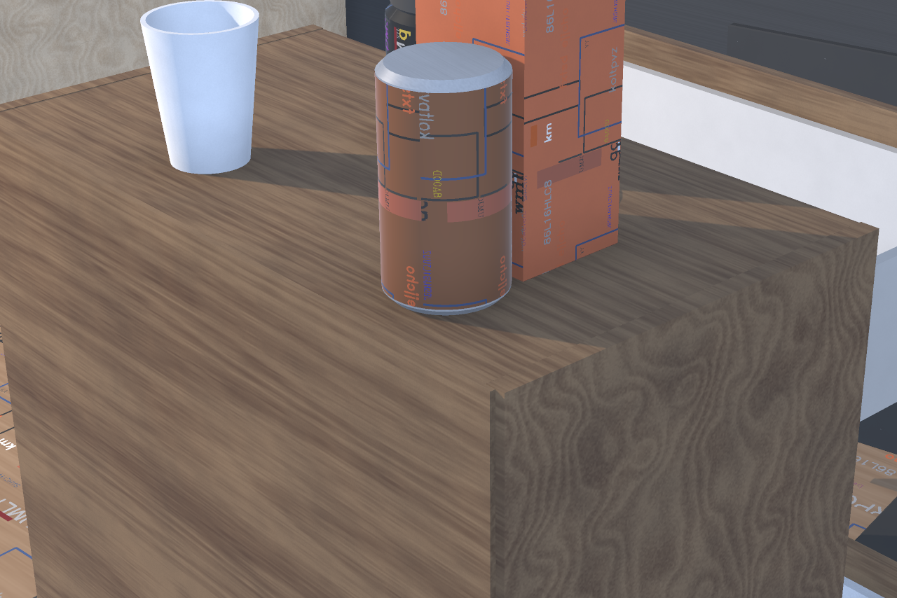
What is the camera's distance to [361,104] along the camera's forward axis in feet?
3.82

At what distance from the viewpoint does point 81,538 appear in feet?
4.01

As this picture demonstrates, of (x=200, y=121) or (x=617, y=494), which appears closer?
(x=617, y=494)

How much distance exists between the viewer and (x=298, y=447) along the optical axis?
96.1 cm

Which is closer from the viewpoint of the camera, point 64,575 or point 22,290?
point 22,290

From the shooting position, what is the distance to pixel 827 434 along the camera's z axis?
100.8 centimetres

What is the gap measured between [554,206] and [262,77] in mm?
366

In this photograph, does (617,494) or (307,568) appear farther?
(307,568)

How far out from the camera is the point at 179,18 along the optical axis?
106.9 cm

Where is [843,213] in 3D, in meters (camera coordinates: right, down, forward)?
(0.270, -0.059, 1.228)

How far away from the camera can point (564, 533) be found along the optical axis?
2.875 feet

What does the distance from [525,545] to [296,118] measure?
391mm

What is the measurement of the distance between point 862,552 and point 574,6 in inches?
20.13

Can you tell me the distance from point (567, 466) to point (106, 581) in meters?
0.47

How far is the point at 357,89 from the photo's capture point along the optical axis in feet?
3.91

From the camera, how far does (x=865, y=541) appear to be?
1.46m

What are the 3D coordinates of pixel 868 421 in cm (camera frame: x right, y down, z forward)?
(33.7, 9.9, 143.8)
